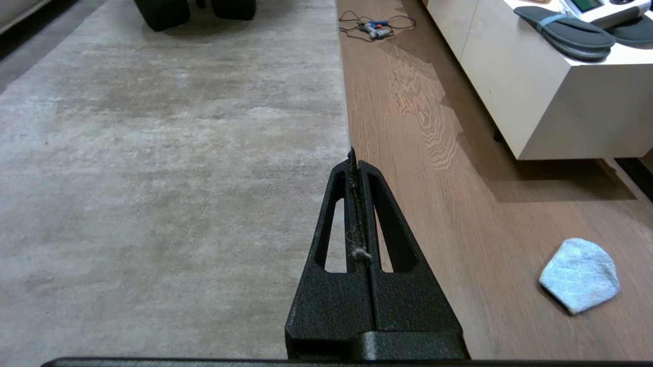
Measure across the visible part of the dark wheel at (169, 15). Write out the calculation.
Actual span ≈ 23.2 cm
Opposite edges: (142, 15), (189, 15)
Apparent span = 189 − 142 = 47 px
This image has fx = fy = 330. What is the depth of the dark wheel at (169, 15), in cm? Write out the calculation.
Distance = focal length × actual span ÷ apparent span = 330 × 23.2 ÷ 47 = 162.9 cm
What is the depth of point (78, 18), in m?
1.83
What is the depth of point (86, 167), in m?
1.06
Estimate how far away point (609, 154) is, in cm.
94.5
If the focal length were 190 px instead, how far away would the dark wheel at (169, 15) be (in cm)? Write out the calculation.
Distance = focal length × actual span ÷ apparent span = 190 × 23.2 ÷ 47 = 93.8 cm
